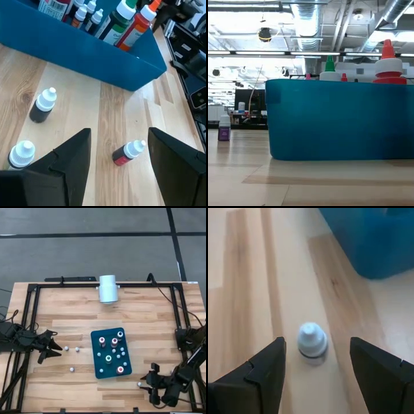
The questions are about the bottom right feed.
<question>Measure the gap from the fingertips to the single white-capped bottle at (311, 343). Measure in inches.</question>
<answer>0.4in</answer>
